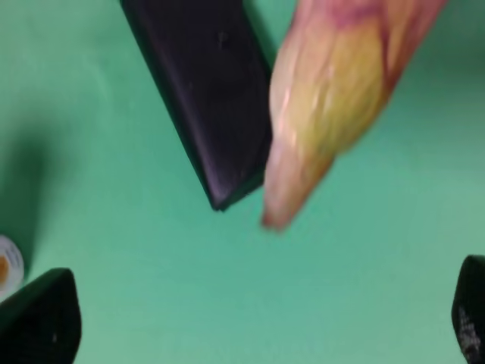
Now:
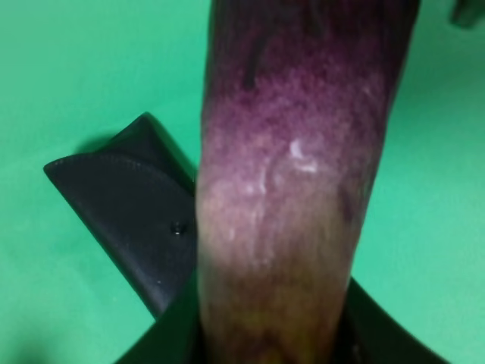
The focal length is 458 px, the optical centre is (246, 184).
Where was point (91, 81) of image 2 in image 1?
out of view
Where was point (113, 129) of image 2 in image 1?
out of view
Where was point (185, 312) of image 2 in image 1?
on the gripper
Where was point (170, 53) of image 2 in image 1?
out of view
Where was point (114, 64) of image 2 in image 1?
out of view
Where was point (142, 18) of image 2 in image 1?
out of view
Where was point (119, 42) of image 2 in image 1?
out of view
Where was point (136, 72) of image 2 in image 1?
out of view
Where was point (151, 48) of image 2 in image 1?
out of view
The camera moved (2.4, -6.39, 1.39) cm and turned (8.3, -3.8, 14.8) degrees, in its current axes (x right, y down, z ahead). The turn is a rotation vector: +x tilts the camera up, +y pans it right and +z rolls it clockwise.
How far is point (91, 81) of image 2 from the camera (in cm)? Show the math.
In image 1: out of view, so can't triangulate
Estimated depth ≈ 17.3 cm
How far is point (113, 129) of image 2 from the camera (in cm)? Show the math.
In image 1: out of view, so can't triangulate
Estimated depth ≈ 18.0 cm
